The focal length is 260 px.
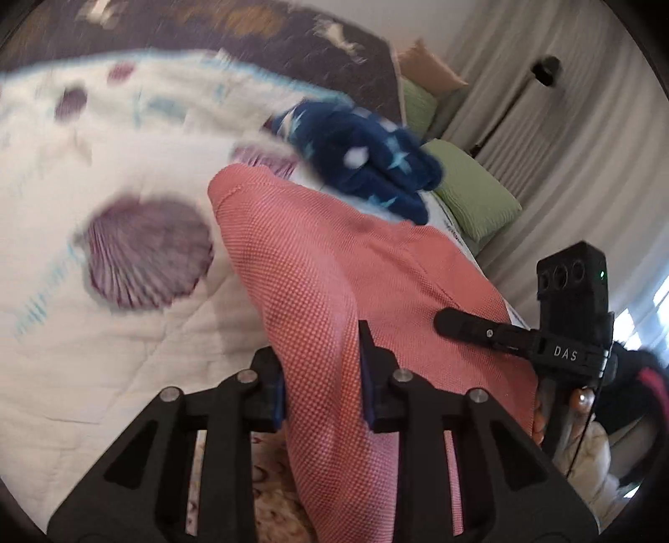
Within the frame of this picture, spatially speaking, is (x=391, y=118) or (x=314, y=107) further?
(x=391, y=118)

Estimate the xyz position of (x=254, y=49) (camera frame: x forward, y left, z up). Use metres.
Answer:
(0.579, 0.218, 0.680)

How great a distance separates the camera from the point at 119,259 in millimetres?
131

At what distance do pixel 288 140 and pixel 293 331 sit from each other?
0.38 m

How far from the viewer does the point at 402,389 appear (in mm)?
69

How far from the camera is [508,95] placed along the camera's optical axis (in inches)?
33.73

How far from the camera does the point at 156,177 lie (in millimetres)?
194

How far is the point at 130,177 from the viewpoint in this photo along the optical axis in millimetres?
179

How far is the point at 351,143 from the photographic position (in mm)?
270

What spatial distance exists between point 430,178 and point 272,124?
0.40 m

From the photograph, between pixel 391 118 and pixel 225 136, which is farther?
pixel 391 118

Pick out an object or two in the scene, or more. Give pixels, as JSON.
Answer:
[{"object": "floor lamp", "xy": [544, 67]}, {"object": "shell-print quilt", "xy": [105, 334]}, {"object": "salmon-pink knit garment", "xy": [335, 267]}]

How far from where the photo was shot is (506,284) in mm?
1001

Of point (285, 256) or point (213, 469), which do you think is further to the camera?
point (285, 256)

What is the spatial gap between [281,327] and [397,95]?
1.17 m

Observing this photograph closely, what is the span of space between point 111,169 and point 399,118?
1054mm

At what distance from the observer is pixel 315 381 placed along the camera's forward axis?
8.0 centimetres

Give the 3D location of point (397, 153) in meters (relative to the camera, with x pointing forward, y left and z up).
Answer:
(0.305, -0.096, 0.144)
